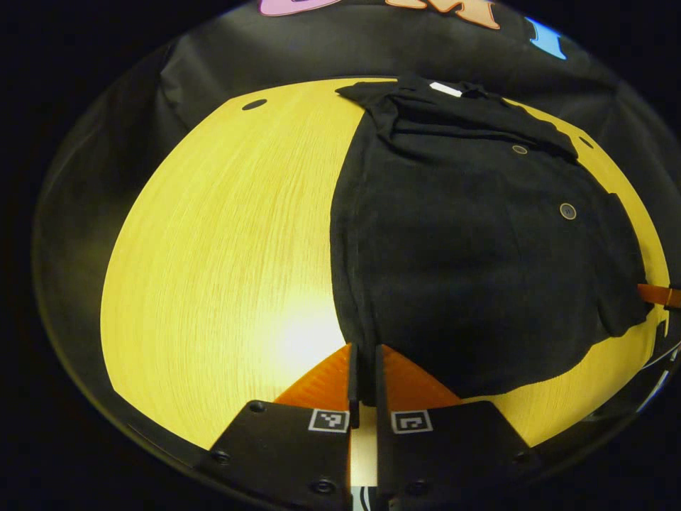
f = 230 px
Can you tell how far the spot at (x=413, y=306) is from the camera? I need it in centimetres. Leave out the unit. 13.1
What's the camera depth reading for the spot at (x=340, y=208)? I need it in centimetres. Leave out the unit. 16.8
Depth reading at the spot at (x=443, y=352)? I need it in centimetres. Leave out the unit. 11.6
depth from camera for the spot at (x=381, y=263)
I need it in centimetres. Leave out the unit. 14.4
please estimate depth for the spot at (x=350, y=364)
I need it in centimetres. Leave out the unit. 10.5
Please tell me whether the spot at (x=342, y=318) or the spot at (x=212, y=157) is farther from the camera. spot at (x=212, y=157)
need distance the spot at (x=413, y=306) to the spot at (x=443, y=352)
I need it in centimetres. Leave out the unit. 3.9
